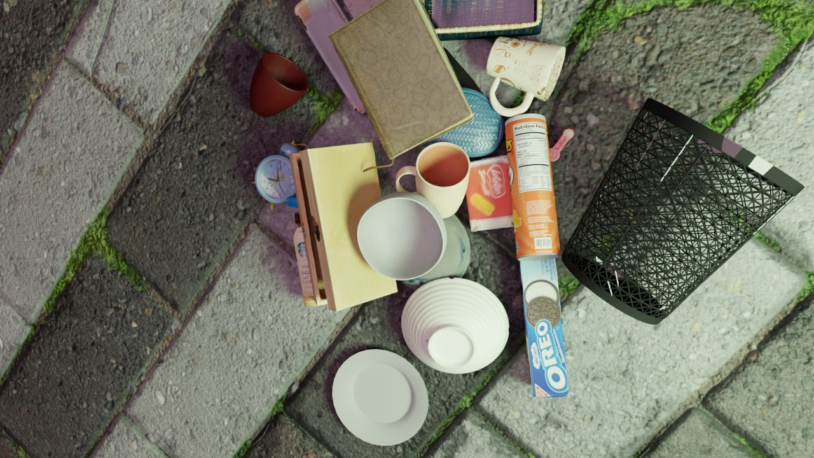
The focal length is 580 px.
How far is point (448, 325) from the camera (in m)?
0.894
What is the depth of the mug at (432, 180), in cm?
90.3
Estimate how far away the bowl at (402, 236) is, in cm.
88.7
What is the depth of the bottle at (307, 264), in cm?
100.1
